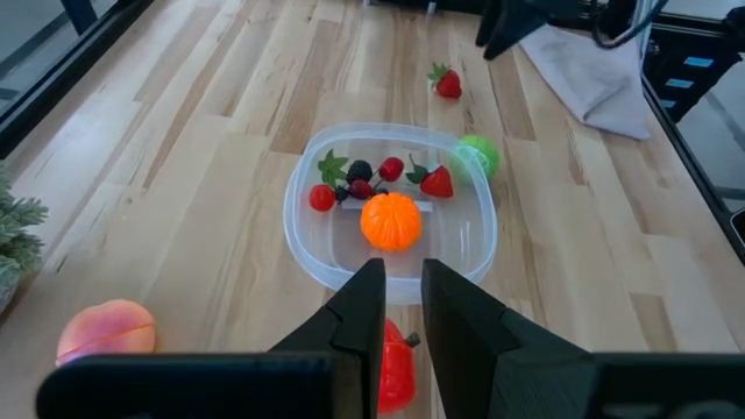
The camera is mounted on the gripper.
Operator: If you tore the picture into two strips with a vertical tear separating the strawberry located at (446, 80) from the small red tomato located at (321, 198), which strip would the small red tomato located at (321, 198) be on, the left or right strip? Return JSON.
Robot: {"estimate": "left"}
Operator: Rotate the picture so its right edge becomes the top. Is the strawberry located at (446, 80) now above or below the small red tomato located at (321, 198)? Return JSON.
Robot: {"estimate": "above"}
